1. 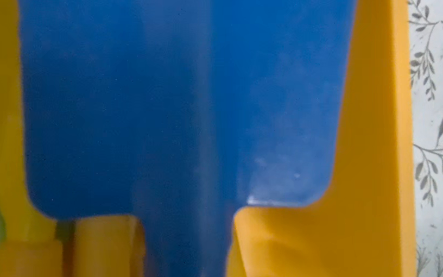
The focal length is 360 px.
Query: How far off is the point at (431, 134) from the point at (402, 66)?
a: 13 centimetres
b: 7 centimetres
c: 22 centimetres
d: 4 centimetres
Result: a
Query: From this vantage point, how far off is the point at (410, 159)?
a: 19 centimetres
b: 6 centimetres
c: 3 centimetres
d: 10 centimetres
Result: d
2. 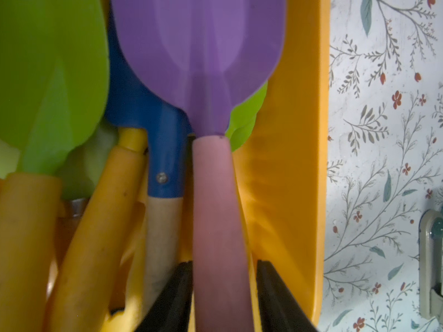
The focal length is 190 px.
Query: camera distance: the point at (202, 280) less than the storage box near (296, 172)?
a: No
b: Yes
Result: b
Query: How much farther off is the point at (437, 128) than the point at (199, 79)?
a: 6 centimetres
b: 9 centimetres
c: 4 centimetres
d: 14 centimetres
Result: d
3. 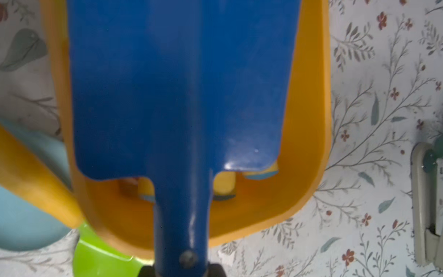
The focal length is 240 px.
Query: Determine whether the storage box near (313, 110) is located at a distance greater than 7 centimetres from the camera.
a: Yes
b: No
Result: a
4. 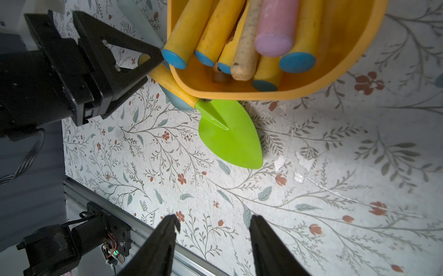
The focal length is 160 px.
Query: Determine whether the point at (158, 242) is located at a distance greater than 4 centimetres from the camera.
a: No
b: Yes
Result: b
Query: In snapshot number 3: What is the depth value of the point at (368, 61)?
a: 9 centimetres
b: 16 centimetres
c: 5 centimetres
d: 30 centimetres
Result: d
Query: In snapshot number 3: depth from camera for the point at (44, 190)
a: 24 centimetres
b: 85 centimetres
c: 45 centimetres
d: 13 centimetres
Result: d
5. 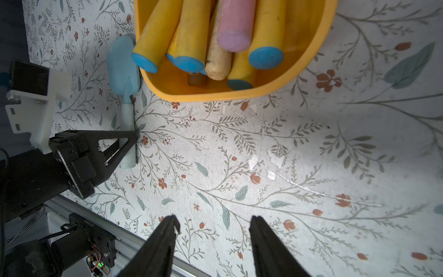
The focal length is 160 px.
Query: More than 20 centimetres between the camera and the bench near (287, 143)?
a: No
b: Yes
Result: a
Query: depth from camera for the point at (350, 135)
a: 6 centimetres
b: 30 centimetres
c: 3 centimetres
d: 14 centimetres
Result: d
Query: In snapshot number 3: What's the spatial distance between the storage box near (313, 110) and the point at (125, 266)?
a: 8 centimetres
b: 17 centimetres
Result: b
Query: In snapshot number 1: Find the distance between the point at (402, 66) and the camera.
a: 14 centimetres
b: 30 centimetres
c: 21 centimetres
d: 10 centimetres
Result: d
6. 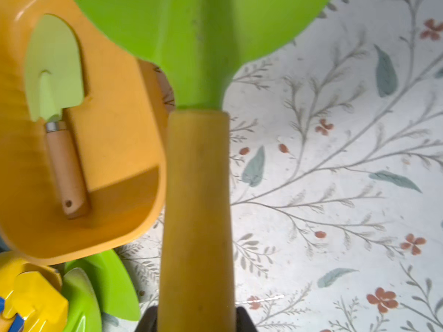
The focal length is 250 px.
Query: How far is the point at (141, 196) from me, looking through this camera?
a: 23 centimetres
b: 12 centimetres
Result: a
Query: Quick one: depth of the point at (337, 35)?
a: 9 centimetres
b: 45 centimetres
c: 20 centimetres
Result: c
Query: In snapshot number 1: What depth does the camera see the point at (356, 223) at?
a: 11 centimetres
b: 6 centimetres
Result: a
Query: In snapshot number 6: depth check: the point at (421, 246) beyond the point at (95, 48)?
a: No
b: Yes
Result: a
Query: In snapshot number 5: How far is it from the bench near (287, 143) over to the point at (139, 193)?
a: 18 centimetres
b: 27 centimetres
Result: b
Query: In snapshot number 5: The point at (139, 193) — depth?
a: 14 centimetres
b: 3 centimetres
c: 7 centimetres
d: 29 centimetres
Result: d
